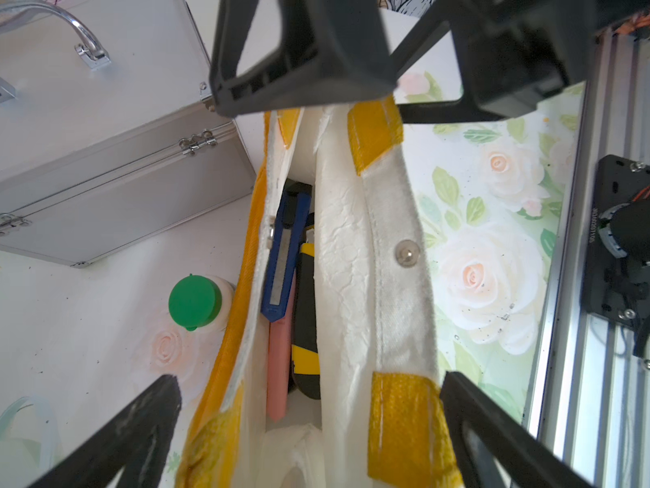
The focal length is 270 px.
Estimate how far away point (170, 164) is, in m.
0.261
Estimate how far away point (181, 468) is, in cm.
10.4
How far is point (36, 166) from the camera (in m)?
0.208
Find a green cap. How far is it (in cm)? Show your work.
Position in the image: (196, 302)
Opposite edges: (172, 289), (217, 315)
Size in pixels = √((217 - 172)² + (315 - 289)²) = 52 px
True size ≈ 4.2 cm
Depth = focal length × true size / size in pixels = 270 × 4.2 / 52 = 21.8 cm
